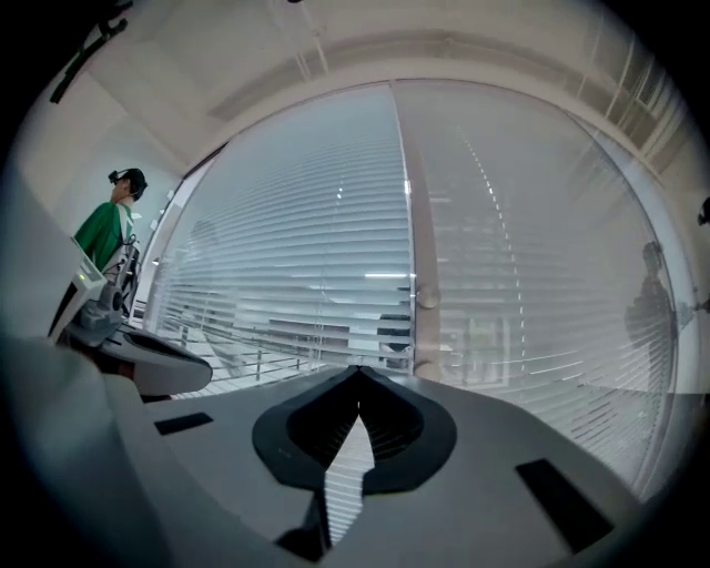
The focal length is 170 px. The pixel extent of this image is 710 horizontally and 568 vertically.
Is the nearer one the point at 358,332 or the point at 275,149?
the point at 358,332

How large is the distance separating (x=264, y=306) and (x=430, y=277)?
0.934 feet

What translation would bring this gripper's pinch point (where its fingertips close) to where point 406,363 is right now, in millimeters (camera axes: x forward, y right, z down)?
(100, 74, 55)

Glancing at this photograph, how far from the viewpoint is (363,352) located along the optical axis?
0.224 m

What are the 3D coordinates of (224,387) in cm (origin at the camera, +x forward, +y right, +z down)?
(26.4, -27.7, 22.1)

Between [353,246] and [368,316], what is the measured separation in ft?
0.390

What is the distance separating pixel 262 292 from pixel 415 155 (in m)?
0.426

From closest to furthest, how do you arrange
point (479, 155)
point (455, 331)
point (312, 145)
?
point (455, 331)
point (479, 155)
point (312, 145)

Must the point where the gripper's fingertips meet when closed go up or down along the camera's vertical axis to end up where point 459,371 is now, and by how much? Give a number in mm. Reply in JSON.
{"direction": "down", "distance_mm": 64}

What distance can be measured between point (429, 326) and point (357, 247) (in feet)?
0.540

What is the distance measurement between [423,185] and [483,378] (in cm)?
32.5

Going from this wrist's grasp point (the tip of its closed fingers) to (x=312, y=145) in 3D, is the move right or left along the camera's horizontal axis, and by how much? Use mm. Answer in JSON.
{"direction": "left", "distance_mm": 124}

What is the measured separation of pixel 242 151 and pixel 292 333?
0.829m

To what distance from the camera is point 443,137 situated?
31.6cm

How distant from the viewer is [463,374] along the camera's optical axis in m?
0.184

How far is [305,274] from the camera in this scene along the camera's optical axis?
284mm

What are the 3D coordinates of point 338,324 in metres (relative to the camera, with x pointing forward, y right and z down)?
(0.245, -0.026, 0.063)

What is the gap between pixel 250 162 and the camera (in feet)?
1.574

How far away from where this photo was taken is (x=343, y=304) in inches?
9.93

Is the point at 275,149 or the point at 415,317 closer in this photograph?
the point at 415,317

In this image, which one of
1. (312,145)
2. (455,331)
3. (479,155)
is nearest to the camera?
(455,331)

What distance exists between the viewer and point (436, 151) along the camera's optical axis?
0.994ft

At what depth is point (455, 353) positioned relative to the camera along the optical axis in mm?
192

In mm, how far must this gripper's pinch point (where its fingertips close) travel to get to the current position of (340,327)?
138

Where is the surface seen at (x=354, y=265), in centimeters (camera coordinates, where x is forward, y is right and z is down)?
(26.7, -0.3, -2.7)

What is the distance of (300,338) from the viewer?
0.832 ft
